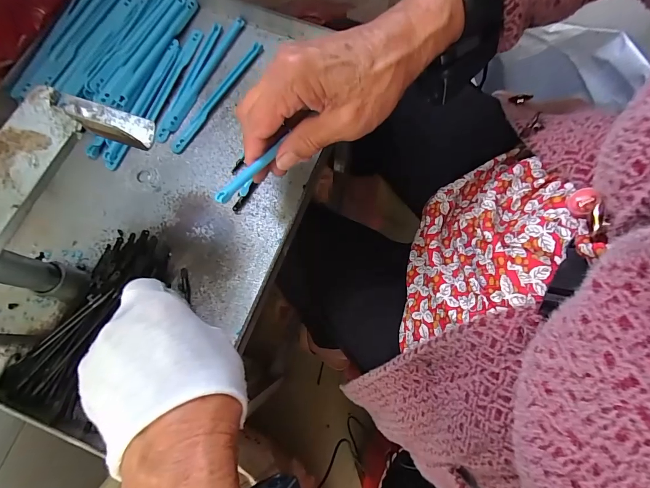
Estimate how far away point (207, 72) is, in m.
0.351
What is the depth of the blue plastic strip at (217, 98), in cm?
34.7
